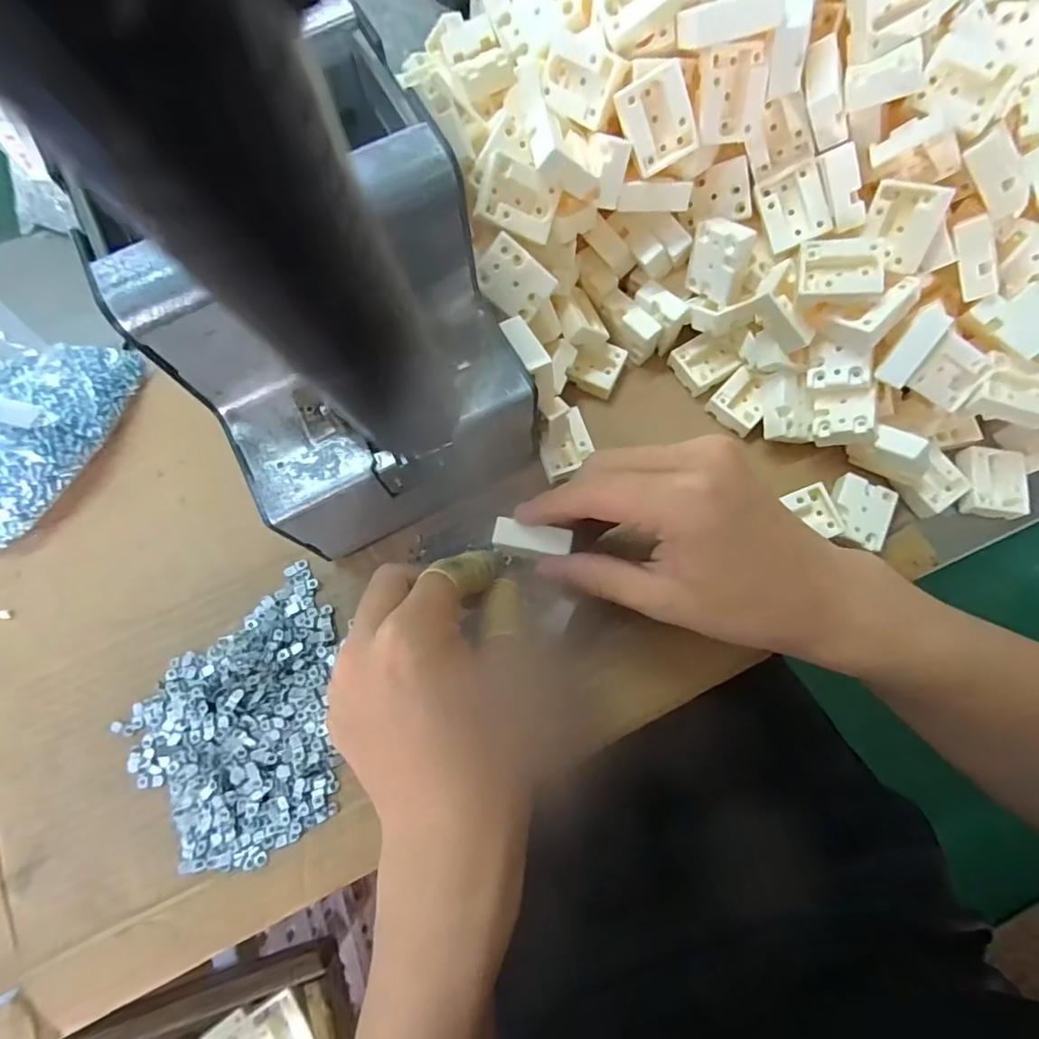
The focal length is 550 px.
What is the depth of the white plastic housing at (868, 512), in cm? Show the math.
Edge pixels: (830, 496), (892, 523)
Physical size: about 3.5 cm
Apparent size = sqrt((892 - 830)^2 + (523 - 496)^2) = 68 px
Depth = focal length * physical size / apparent size = 550 * 3.5 / 68 = 28.3 cm
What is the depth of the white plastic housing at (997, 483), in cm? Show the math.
Edge pixels: (958, 501), (1030, 501)
Physical size: about 3.8 cm
Apparent size = 1030 - 958 = 72 px
Depth = focal length * physical size / apparent size = 550 * 3.8 / 72 = 29.0 cm
